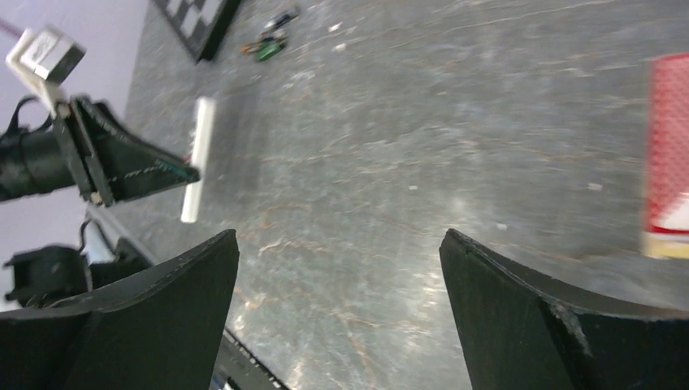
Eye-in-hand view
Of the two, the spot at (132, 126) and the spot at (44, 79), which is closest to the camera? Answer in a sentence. Weighing the spot at (132, 126) against the spot at (44, 79) for camera distance, the nearer is the spot at (44, 79).
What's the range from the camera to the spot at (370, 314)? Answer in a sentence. The estimated depth of the spot at (370, 314) from the camera is 0.29 m.
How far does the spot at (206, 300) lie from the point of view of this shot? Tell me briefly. The depth of the spot at (206, 300) is 0.11 m.
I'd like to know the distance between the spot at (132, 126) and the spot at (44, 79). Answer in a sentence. The straight-line distance between the spot at (132, 126) and the spot at (44, 79) is 0.36 m.
